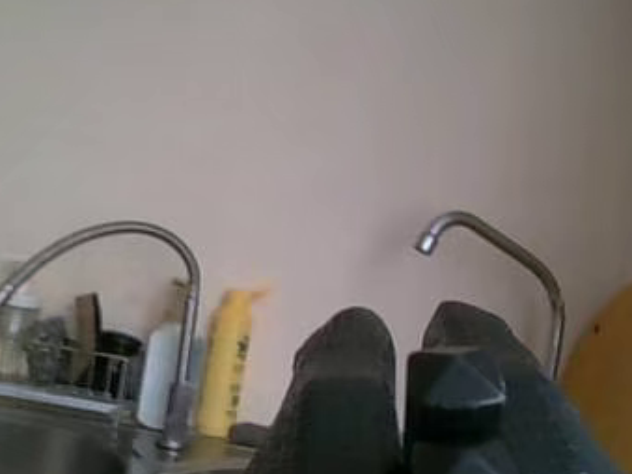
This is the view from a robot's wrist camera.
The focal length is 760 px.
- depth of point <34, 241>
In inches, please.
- 39.8in or so.
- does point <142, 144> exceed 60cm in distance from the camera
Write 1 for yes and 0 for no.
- 1
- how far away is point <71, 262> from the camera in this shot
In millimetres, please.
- It's about 1005mm away.
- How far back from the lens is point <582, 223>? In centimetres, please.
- 98.9cm from the camera.
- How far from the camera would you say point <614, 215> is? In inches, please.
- 38.9in, roughly.
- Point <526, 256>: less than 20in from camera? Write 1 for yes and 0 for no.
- 0
